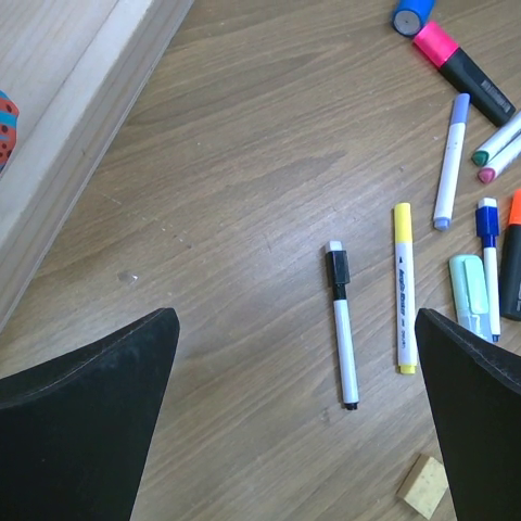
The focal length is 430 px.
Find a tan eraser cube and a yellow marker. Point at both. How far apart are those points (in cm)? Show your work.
Tan eraser cube: pixel (424, 485), depth ~ 26.8 cm
Yellow marker: pixel (408, 357), depth ~ 28.8 cm
Difference across the image ~ 7.8 cm
Depth difference = 28.8 - 26.8 = 2.0 cm
Total distance = sqrt(difference across the image**2 + depth difference**2) = sqrt(7.8**2 + 2.0**2) = 8.1 cm
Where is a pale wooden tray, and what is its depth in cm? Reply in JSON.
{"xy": [32, 49], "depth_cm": 27.0}
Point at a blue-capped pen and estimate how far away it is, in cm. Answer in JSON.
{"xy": [487, 208], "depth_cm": 33.0}
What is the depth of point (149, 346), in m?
0.126
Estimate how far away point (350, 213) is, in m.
0.310
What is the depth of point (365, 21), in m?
0.354
